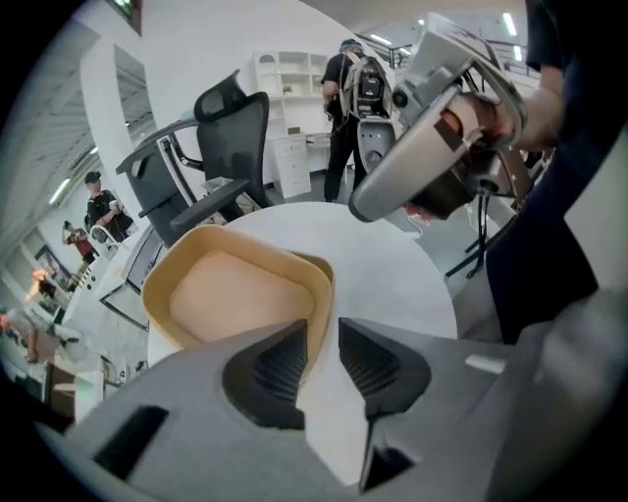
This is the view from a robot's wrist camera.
| closer: the point at (339, 220) or the point at (269, 310) | point at (269, 310) |
| sensor-to-container at (236, 295) distance (m) | 0.148 |
| nearer to lens (the point at (368, 261) / the point at (302, 143)) | point at (368, 261) |
| the point at (322, 291) depth (from camera) (m) | 0.153 |
